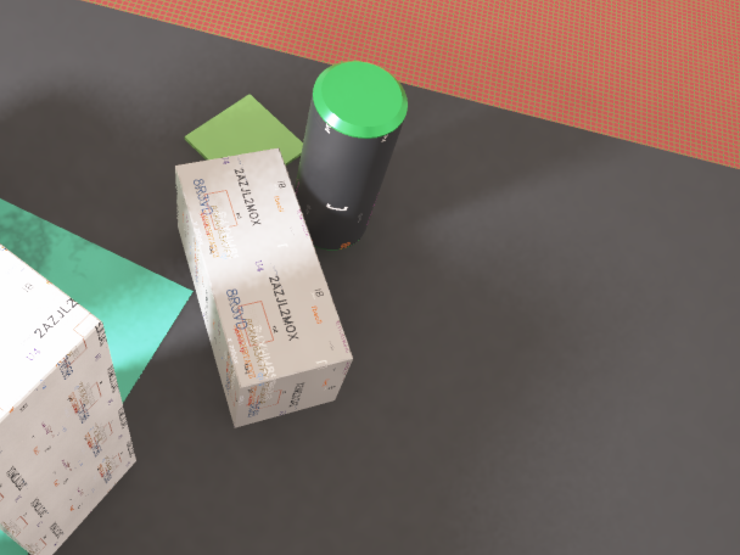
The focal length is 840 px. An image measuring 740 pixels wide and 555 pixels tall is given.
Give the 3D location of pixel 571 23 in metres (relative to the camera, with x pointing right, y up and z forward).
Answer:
(0.477, 0.601, 1.980)

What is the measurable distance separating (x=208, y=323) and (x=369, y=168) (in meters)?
0.134

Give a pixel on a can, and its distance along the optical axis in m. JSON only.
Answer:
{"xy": [347, 150], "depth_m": 0.461}

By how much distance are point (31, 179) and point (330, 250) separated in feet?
0.657

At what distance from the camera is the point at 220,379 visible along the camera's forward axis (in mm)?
509

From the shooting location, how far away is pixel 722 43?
6.715ft

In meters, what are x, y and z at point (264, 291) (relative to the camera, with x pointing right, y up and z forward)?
(-0.058, -0.008, 0.463)

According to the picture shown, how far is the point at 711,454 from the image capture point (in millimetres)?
547

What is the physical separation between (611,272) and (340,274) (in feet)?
0.648

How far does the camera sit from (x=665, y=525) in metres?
0.519

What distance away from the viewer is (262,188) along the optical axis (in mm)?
493

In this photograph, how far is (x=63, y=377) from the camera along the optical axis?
12.15 inches

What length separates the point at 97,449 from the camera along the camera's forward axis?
1.314 ft

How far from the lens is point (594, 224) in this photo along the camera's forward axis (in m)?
0.615

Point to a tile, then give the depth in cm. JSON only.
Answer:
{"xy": [244, 133], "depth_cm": 59.1}
